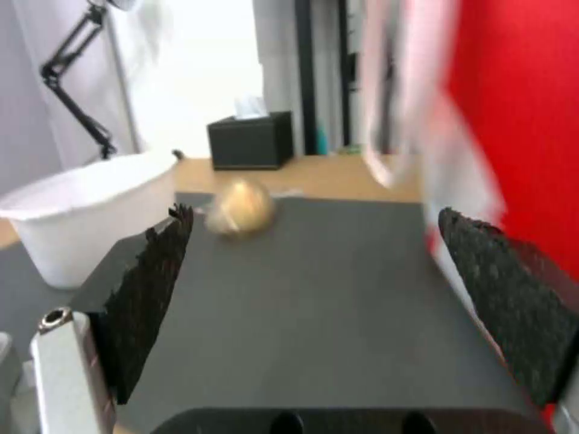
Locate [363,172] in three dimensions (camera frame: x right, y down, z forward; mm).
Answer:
(164, -76, 661)

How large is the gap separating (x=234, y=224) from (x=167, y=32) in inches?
27.35

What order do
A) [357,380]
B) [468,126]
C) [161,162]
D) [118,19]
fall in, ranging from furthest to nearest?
[118,19], [161,162], [357,380], [468,126]

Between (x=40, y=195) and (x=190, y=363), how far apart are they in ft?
1.192

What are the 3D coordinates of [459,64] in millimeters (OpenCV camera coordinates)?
(93, -63, 161)

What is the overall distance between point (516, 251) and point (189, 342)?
0.960ft

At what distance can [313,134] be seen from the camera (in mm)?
956

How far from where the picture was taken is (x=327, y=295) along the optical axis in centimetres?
33.8

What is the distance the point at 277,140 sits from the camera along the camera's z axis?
0.735 metres

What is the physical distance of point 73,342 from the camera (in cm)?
6.4

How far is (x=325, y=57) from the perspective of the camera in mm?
1308

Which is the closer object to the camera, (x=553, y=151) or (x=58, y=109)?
(x=553, y=151)

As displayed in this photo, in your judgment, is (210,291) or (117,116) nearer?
(210,291)

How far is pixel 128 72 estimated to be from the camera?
1.009 metres

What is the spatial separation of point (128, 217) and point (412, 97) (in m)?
0.363

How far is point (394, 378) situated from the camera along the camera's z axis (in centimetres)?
24.4

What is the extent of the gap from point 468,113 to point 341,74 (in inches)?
50.61

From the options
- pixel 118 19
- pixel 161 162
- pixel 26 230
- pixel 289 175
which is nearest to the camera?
pixel 26 230

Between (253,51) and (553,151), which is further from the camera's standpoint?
(253,51)

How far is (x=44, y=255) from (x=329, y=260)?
1.207 feet

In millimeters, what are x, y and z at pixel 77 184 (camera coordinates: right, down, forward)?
(-371, -44, 507)

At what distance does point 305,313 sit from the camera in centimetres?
31.9

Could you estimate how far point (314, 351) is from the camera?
0.277 metres
